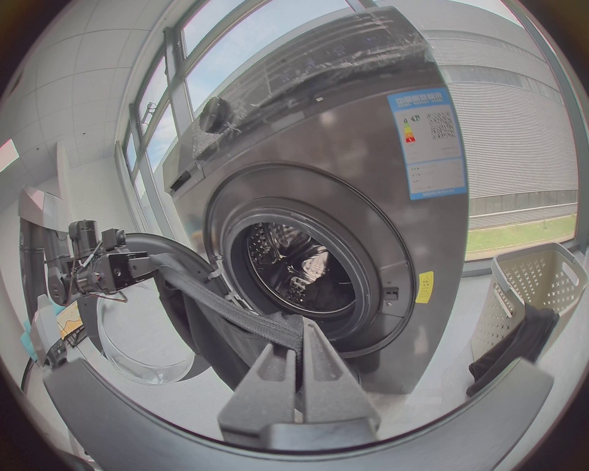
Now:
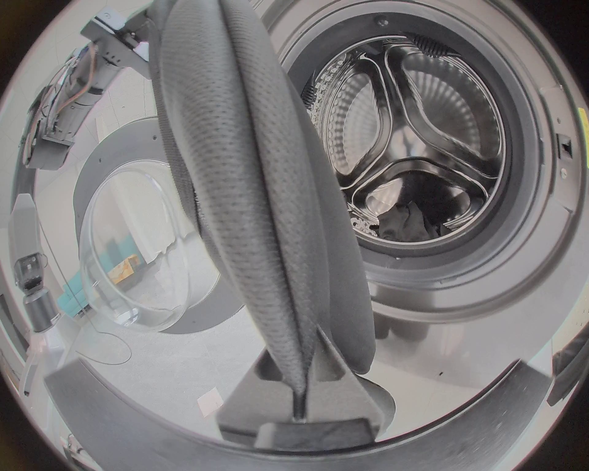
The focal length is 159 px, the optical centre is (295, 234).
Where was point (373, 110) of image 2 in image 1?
hidden
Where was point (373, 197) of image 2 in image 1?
[306, 263]
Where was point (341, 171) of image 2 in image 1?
[282, 245]
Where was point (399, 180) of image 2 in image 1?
[323, 255]
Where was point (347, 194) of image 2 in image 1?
[287, 260]
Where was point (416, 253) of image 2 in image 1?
[322, 319]
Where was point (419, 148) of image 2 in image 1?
hidden
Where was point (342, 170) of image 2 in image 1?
[282, 244]
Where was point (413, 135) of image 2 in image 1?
hidden
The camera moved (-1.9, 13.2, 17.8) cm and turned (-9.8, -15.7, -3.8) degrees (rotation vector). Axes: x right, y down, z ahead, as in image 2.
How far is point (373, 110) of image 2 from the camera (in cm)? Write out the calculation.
Match in image 1: hidden, so can't triangulate
Estimated depth ≈ 30.7 cm
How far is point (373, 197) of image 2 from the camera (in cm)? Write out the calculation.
Match in image 1: (306, 263)
Lens distortion: too large to triangulate
Estimated depth ≈ 44.3 cm
